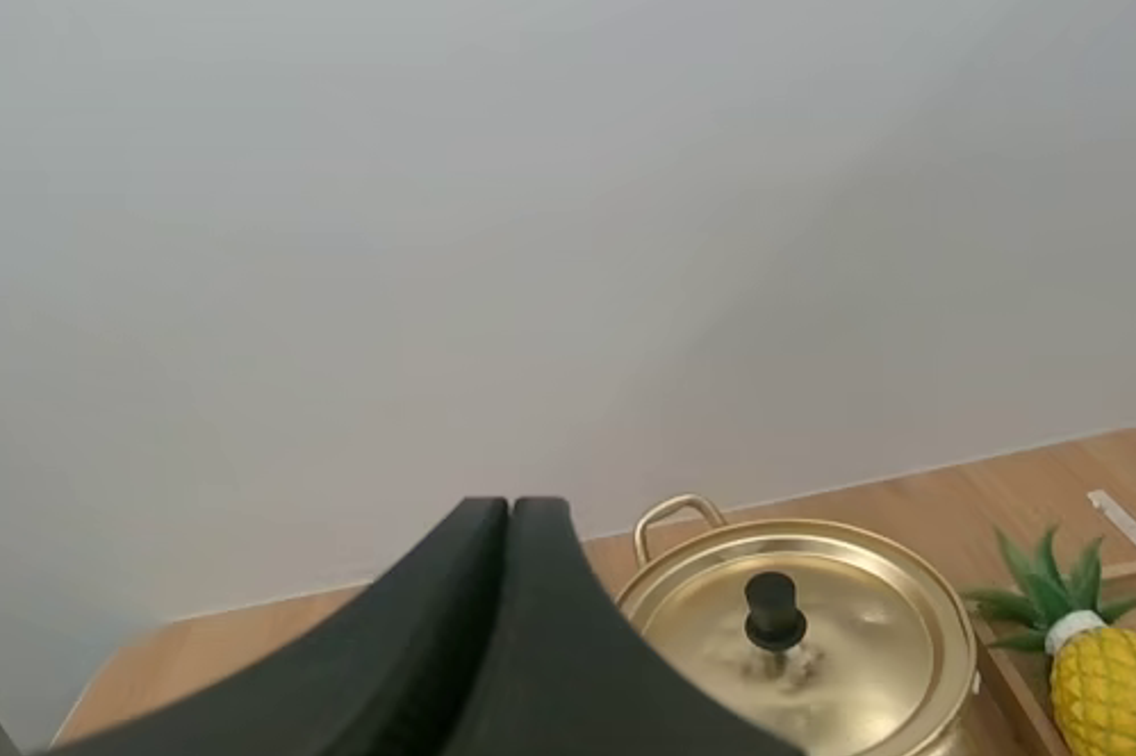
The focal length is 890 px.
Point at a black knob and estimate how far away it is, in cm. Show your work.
Position in the image: (777, 625)
Opposite edges: (776, 572), (776, 652)
Apparent span = 652 − 572 = 80 px
Real span ≈ 3.5 cm
Depth = focal length × real span ÷ apparent span = 890 × 3.5 ÷ 80 = 38.9 cm
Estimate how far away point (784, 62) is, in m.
0.50
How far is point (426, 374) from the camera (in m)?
0.56
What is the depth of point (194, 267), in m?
0.52
